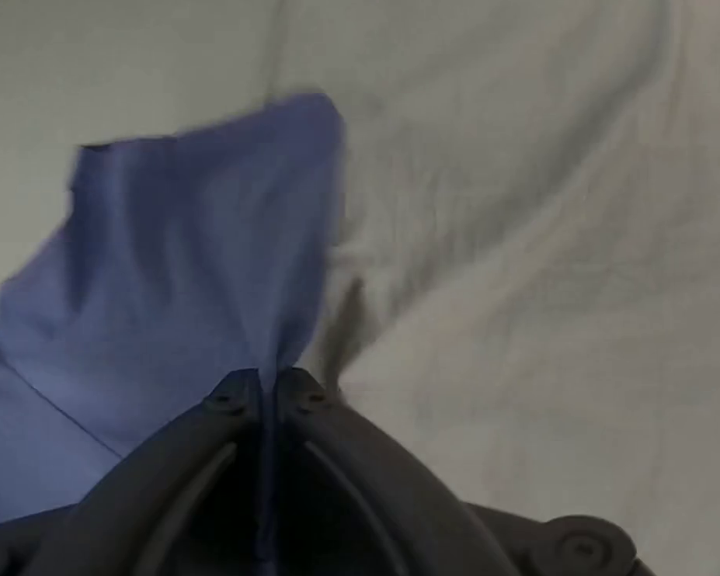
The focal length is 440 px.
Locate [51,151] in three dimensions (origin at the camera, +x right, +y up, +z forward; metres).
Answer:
(-0.203, 0.084, 0.232)

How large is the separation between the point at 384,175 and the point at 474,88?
7.8cm

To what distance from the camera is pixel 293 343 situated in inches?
7.50

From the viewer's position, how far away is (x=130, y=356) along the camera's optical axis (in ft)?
0.584

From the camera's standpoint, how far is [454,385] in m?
0.195

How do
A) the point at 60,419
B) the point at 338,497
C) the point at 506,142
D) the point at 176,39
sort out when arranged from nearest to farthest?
the point at 338,497
the point at 60,419
the point at 506,142
the point at 176,39

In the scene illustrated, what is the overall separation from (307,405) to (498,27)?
0.842 feet

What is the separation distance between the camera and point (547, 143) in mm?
220

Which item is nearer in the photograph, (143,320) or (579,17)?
(143,320)

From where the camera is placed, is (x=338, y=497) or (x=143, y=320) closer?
(x=338, y=497)

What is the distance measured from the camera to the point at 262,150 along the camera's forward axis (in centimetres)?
20.8

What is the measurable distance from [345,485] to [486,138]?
198 millimetres

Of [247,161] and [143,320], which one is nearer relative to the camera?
[143,320]

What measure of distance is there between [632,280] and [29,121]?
398mm

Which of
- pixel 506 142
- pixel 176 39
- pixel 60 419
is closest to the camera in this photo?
pixel 60 419

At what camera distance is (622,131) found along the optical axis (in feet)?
0.724

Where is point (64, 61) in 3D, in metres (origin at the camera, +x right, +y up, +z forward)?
(-0.226, 0.170, 0.254)

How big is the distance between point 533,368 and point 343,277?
0.321 ft

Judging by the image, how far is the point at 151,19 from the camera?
25.7 cm

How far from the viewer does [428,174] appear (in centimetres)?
21.8

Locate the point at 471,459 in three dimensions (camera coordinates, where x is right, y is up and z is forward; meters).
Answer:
(0.051, -0.077, 0.187)

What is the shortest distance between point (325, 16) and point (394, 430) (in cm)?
24.5

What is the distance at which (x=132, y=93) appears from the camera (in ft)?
0.787
